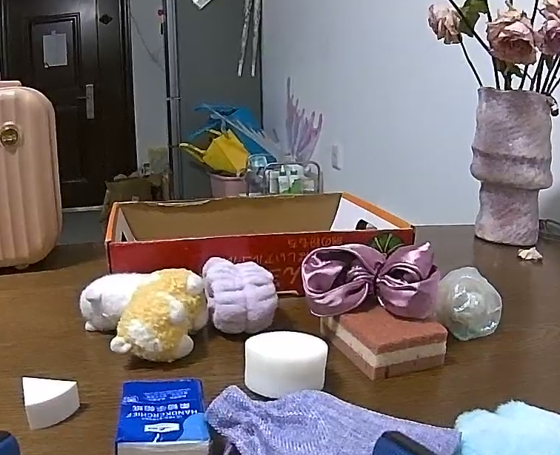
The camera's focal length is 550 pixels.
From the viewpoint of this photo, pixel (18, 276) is 65.1 cm away.
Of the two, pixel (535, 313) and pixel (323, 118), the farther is pixel (323, 118).
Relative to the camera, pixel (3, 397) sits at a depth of 36.8 cm.
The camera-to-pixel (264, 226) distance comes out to 80.7 cm.
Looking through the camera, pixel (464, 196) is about 138.1 cm away.
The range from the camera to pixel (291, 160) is 274.4 cm.
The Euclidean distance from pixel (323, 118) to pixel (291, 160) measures 42.9 cm.
